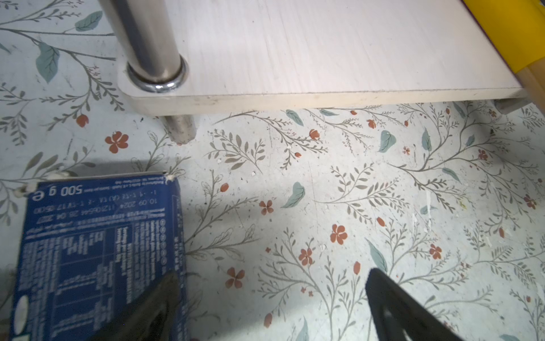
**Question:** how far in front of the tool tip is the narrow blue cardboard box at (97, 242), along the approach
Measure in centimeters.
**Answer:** Roughly 1.2 centimeters.

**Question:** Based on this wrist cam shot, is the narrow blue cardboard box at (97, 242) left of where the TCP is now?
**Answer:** Yes.

